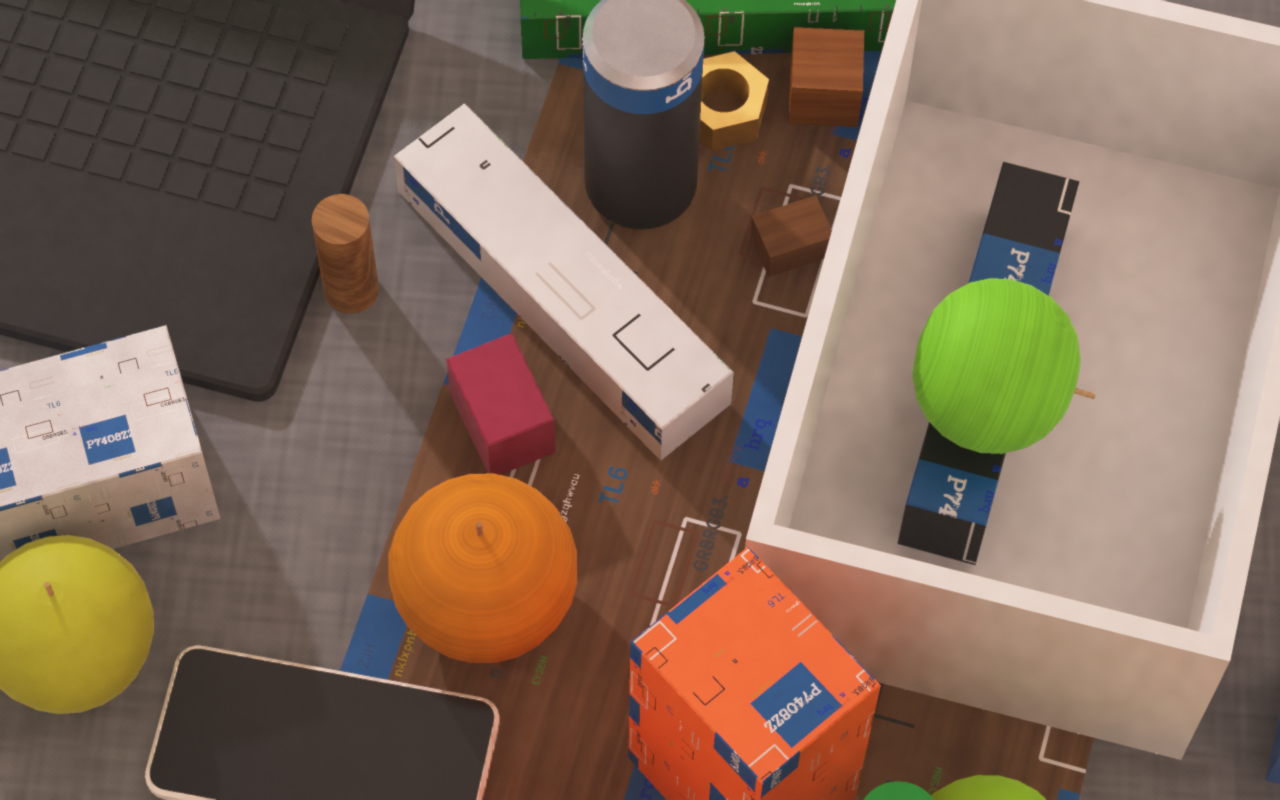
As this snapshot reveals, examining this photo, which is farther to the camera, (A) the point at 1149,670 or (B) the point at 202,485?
(B) the point at 202,485

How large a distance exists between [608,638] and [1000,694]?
17.4 cm

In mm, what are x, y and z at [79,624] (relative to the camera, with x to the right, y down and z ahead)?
(-235, 94, 1321)

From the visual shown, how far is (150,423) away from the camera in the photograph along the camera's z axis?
1356mm

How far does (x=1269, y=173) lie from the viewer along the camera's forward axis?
4.860ft

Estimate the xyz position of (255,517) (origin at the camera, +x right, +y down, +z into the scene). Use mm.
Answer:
(-173, 53, 1417)

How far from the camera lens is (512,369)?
140.9 centimetres

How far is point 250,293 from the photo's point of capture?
1452 mm

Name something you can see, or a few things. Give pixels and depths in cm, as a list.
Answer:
- cylinder [345, 253]: 140.9 cm
- nut [741, 84]: 150.3 cm

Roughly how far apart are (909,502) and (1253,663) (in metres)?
0.171

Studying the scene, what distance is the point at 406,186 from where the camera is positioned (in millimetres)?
1472

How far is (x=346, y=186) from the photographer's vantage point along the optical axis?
1479mm

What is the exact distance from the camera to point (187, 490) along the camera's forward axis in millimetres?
1379

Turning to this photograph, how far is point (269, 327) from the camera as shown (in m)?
1.444

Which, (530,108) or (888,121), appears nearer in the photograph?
(888,121)

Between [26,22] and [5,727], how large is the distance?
0.353 meters

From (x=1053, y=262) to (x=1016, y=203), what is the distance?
0.111 feet

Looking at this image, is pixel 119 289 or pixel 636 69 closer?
pixel 636 69
